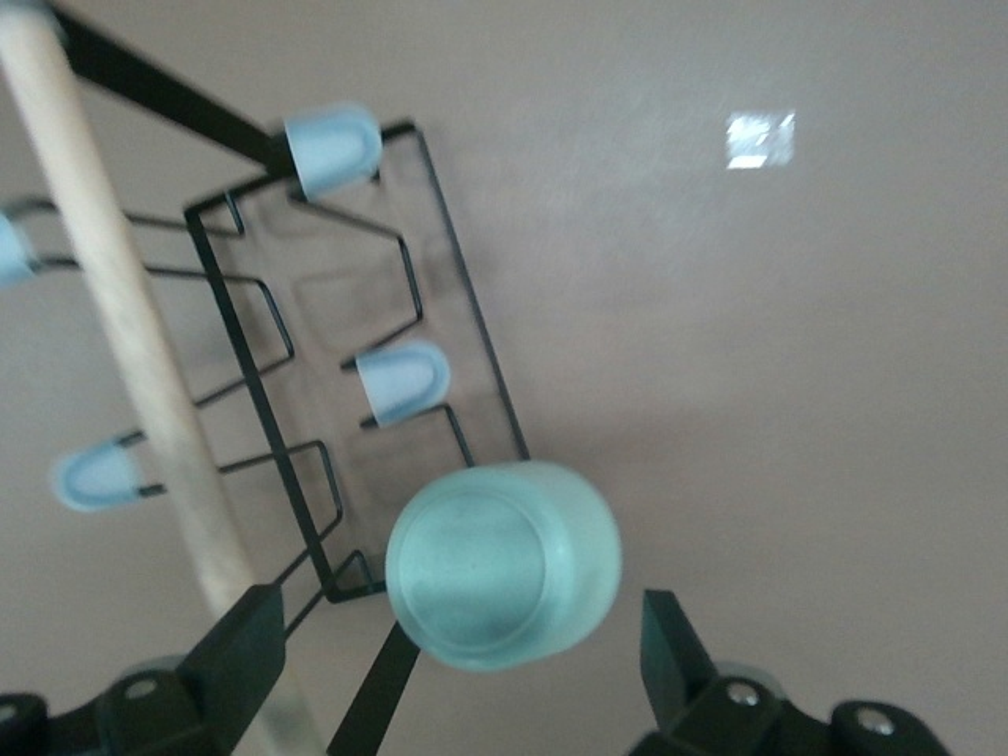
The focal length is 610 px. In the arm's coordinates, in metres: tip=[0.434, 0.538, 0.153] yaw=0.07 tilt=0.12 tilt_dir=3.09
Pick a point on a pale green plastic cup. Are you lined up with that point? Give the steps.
Pale green plastic cup: pixel (506, 558)
Going straight down, the gripper lands at: (482, 563)
Error right in the picture: about 0.007 m
Error up in the picture: about 0.002 m
Picture right, in the arm's axes = (cos(yaw), sin(yaw)) = (cos(0.07), sin(0.07)) = (0.998, 0.070)
Picture up, in the arm's axes = (-sin(yaw), cos(yaw)) = (-0.070, 0.998)
Move = error right * picture right + error up * picture up = 0.007 * (0.998, 0.070) + 0.002 * (-0.070, 0.998) = (0.007, 0.002) m
Goal = tip + move = (0.434, 0.538) + (0.007, 0.002) = (0.441, 0.540) m
Distance to move = sqrt(0.007^2 + 0.002^2) = 0.007 m
Lined up (within 0.02 m)? 0.007 < 0.02, so yes
